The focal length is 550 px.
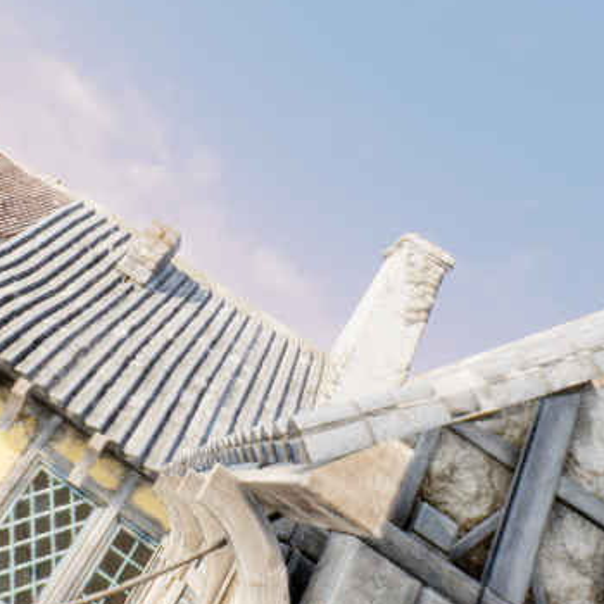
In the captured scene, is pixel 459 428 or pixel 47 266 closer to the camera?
pixel 459 428

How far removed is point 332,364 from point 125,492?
3.78 m

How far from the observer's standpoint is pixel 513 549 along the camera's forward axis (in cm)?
253

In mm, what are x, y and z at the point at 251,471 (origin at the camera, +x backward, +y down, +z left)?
(-2320, 666, 225)

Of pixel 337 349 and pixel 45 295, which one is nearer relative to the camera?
pixel 45 295

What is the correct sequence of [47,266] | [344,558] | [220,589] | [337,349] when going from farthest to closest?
[337,349], [47,266], [220,589], [344,558]

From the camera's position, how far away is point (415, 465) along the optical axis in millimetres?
2551

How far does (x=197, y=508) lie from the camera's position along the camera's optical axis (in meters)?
3.08

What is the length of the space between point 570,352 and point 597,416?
119 cm

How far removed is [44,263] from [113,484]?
3.16 metres

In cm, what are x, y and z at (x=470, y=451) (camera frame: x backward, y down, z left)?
(-265, 62, -69)

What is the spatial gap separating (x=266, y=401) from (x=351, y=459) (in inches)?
254

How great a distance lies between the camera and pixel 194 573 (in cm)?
376

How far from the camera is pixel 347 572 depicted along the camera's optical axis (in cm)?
223

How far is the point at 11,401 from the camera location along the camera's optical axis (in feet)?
19.1

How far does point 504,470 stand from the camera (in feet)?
8.75

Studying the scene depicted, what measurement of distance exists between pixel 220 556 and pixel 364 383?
5674 mm

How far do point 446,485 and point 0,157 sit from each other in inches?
751

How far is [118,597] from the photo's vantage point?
19.4 feet

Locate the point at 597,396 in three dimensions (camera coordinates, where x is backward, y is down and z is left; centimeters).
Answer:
(-293, 40, -133)

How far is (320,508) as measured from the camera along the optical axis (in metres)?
1.67

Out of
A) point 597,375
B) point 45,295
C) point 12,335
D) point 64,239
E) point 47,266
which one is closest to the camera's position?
point 597,375

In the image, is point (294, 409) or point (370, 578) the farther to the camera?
point (294, 409)
